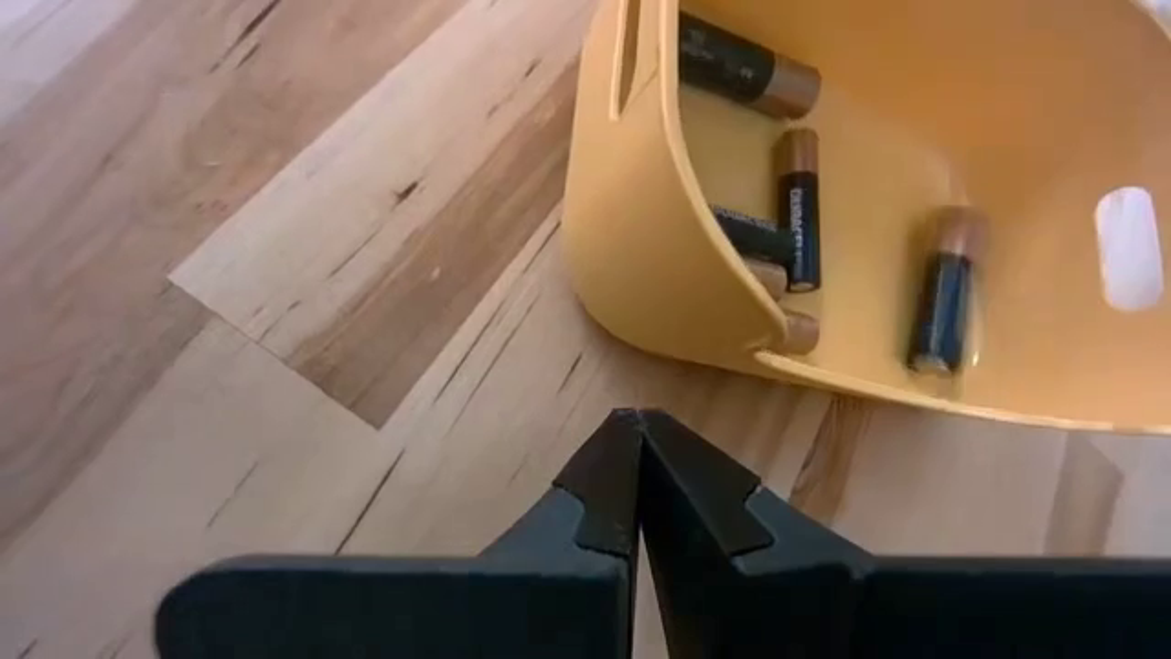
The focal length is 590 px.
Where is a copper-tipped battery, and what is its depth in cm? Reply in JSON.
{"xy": [729, 64], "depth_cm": 14.9}
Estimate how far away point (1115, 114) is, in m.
0.155
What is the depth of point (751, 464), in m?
0.144
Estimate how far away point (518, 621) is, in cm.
3.5
